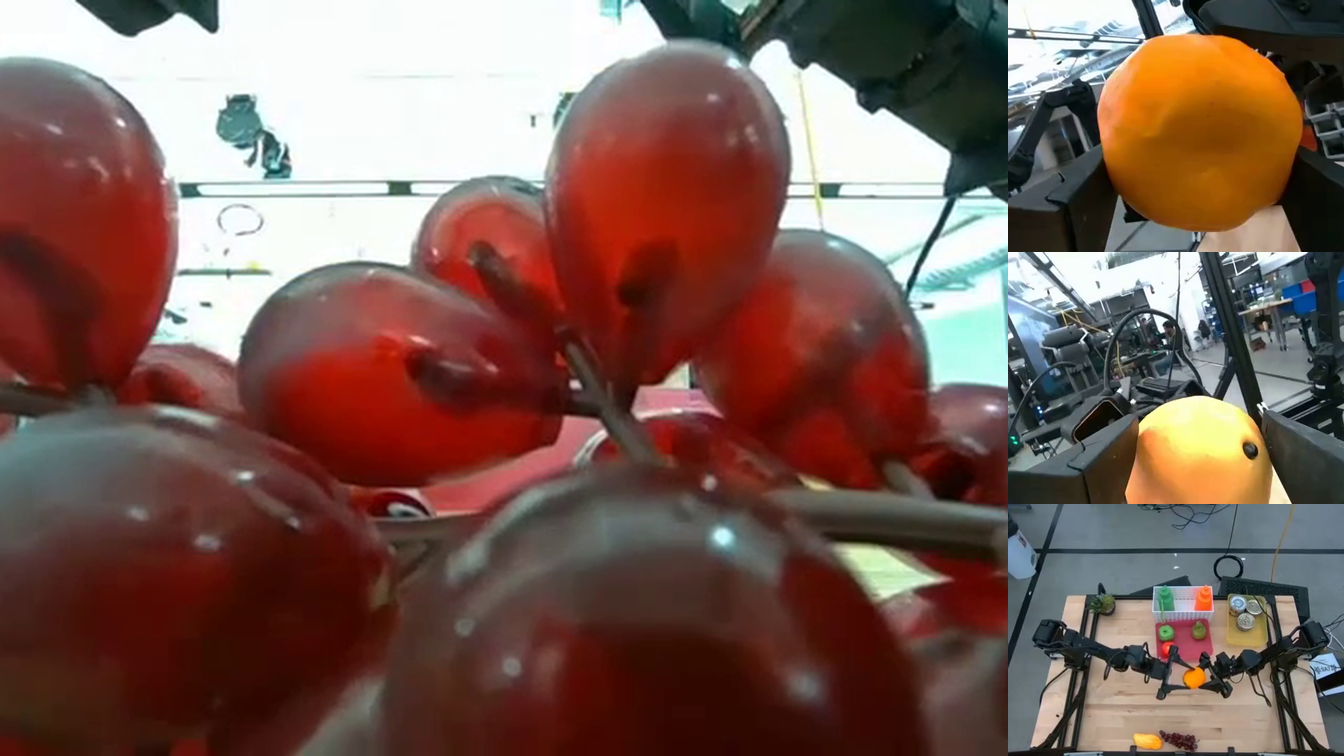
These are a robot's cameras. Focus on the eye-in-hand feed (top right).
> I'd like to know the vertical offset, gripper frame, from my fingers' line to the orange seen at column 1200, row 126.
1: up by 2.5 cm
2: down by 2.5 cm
1: up by 2.5 cm
